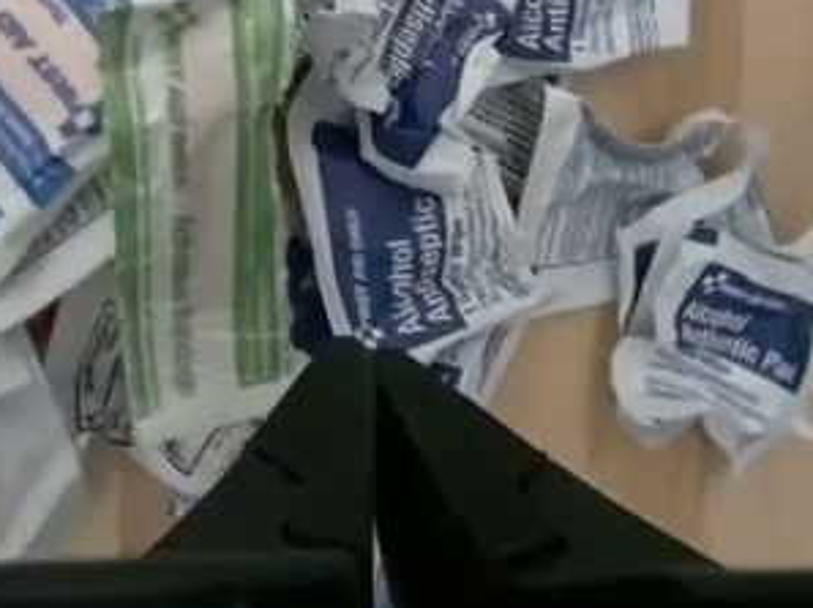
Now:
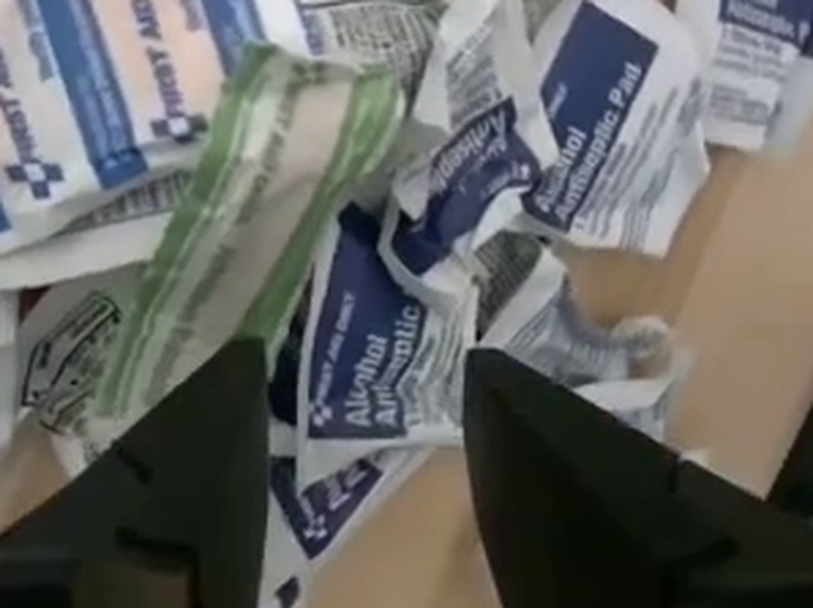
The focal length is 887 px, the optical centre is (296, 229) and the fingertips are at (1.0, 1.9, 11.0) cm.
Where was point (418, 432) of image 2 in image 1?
[480, 317]
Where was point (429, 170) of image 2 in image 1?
[379, 58]
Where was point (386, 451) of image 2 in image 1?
[458, 346]
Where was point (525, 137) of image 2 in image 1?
out of view
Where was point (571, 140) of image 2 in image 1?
out of view
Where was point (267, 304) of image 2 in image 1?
[251, 254]
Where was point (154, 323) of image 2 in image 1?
[150, 312]
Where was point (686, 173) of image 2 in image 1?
out of view
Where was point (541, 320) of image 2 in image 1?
[576, 159]
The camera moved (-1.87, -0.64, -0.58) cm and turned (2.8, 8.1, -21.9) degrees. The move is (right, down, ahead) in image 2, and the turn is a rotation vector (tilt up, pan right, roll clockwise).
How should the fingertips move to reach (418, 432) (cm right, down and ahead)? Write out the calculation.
Match in image 1: (480, 317)
Lens distortion: small
With the camera's turn undone = (480, 317) rotated by (-2.8, -8.1, 21.9) degrees = (302, 397)
Disparity in x = 302 - 418 = -116 px
Pixels from centre = 302 - 296 = 6 px
Depth = (focal length * move right - pixels from centre * move ahead) / disparity = (887 * (-1.87) - 6 * (-0.58)) / (-116) = (-1658.69 - (-3.48)) / (-116) = -1655.21 / (-116) = 14.3 cm
Right of the camera = (x - centre x) * depth / focal length = (418 - 296) * 14.3 / 887 = 2.0 cm
Down from the camera = (y - centre y) * depth / focal length = (432 - 229) * 14.3 / 887 = 3.3 cm
Offset = (right, down, depth) - fingertips = (2.0, 3.3, 14.3) - (1.0, 1.9, 11.0) = (1.0, 1.4, 3.3) cm
Between the fingers? no
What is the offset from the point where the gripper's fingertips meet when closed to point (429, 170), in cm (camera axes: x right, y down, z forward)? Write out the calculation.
Match in image 1: (379, 58)
Lens distortion: small
With the camera's turn undone = (379, 58) rotated by (-2.8, -8.1, 21.9) degrees = (305, 122)
Disparity in x = 305 - 429 = -124 px
Pixels from centre = 305 - 296 = 9 px
Depth = (focal length * move right - pixels from centre * move ahead) / disparity = (887 * (-1.87) - 9 * (-0.58)) / (-124) = (-1658.69 - (-5.22)) / (-124) = -1653.47 / (-124) = 13.3 cm
Right of the camera = (x - centre x) * depth / focal length = (429 - 296) * 13.3 / 887 = 2.0 cm
Down from the camera = (y - centre y) * depth / focal length = (170 - 229) * 13.3 / 887 = -0.9 cm
Offset = (right, down, depth) - fingertips = (2.0, -0.9, 13.3) - (1.0, 1.9, 11.0) = (1.0, -2.8, 2.3) cm
Between the fingers? no
